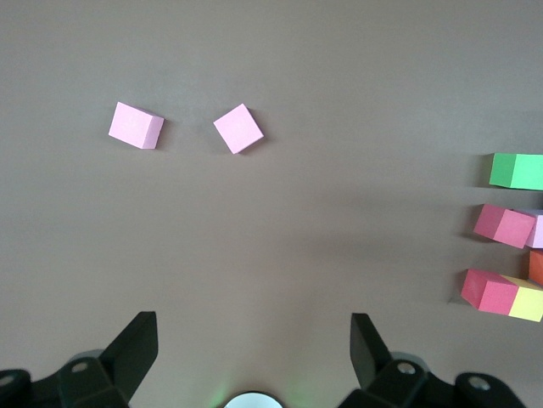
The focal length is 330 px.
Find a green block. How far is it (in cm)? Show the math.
Pixel: (513, 170)
Edges: (516, 188), (517, 154)
Apparent size = √((517 - 516)² + (188 - 154)²) = 34 px
True size ≈ 5.8 cm
Distance from the camera = focal length × true size / apparent size = 330 × 5.8 / 34 = 56.3 cm
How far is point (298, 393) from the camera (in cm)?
71.8
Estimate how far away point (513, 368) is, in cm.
70.1
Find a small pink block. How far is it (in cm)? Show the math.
Pixel: (236, 127)
Edges: (228, 112), (248, 145)
Apparent size = √((248 - 228)² + (145 - 112)²) = 39 px
True size ≈ 6.5 cm
Distance from the camera = focal length × true size / apparent size = 330 × 6.5 / 39 = 55.0 cm
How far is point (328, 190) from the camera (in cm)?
63.5
